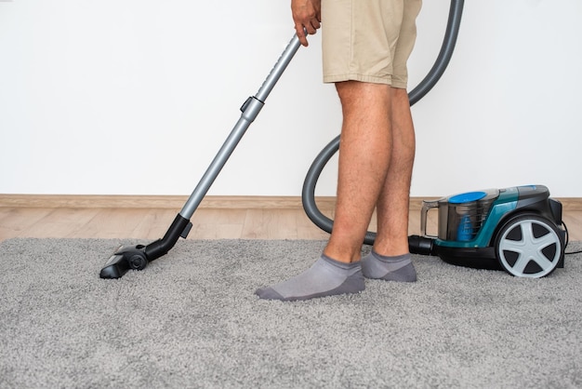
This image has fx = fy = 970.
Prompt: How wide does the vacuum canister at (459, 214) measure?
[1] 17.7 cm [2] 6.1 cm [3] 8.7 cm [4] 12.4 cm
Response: 4

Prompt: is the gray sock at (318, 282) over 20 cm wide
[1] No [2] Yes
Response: 1

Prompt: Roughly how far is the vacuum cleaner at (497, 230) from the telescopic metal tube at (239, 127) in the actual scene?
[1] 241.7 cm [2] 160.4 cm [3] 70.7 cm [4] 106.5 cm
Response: 3

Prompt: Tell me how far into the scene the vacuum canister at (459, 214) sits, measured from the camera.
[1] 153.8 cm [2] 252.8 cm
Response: 2

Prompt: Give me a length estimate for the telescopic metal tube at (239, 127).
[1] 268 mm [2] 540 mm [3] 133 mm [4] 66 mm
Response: 2

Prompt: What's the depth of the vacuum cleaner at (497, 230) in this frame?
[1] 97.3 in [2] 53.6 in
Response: 1

